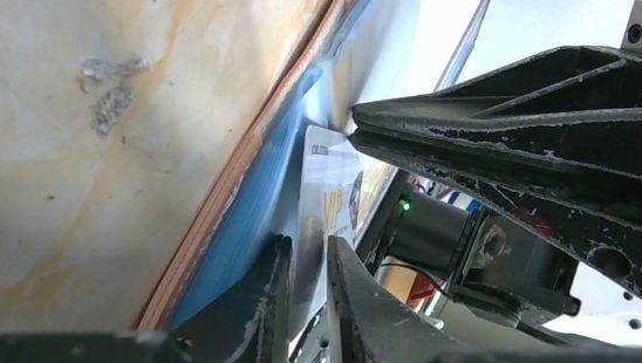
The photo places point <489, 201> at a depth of 6 inches.
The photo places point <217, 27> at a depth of 3 inches.
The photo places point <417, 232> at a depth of 16 inches.
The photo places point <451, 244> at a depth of 16 inches.
